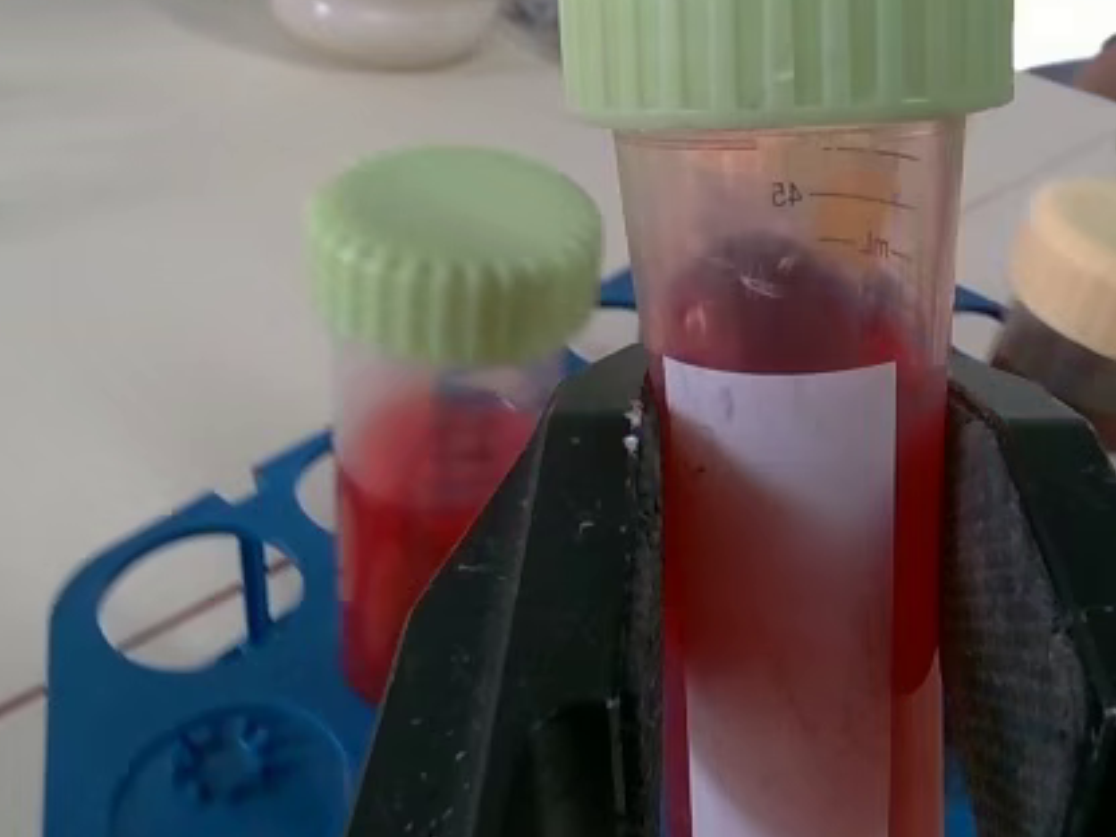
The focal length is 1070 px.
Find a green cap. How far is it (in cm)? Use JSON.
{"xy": [851, 25], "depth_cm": 6.8}
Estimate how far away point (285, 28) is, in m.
0.50
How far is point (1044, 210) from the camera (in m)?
0.16
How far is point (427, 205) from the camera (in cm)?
12.5
